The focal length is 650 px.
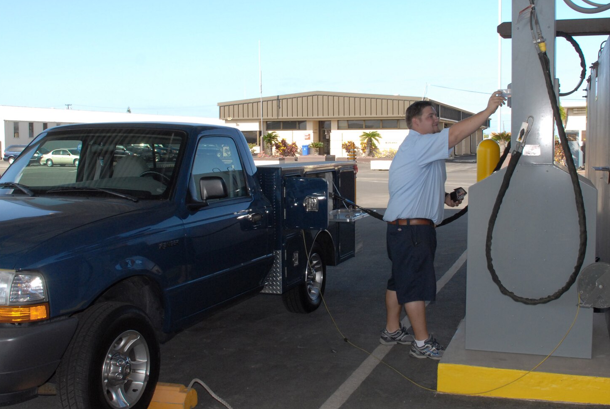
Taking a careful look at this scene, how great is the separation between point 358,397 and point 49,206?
2420 millimetres

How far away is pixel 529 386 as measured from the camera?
446 cm

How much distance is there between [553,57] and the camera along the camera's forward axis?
14.8ft

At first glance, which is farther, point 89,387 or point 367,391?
point 367,391

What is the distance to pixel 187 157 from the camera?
4.95 m

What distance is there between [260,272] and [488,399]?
2153mm

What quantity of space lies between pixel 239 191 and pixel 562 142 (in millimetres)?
2618

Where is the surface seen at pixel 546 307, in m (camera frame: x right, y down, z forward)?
(1.72, 0.73, 4.65)

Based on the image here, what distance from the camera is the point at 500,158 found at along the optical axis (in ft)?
16.6

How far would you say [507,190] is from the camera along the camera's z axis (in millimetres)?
4634

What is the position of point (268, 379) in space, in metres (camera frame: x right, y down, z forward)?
(-0.27, 1.29, 4.88)

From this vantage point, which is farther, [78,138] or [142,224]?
[78,138]

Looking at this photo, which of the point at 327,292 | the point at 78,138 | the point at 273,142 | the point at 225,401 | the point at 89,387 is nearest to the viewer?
the point at 89,387

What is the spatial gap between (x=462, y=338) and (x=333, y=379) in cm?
111

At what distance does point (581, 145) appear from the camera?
16.6 m

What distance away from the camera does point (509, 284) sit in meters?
4.71

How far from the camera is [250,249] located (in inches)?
215

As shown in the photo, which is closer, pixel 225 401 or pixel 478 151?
pixel 225 401

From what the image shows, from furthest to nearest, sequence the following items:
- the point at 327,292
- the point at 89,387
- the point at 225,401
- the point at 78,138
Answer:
the point at 327,292, the point at 78,138, the point at 225,401, the point at 89,387

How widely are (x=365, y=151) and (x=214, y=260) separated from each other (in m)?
44.2

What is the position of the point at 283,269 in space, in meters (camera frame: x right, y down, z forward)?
(-0.20, 0.59, 5.94)

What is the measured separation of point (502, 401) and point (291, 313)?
2.76 meters

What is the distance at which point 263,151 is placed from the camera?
48263 mm
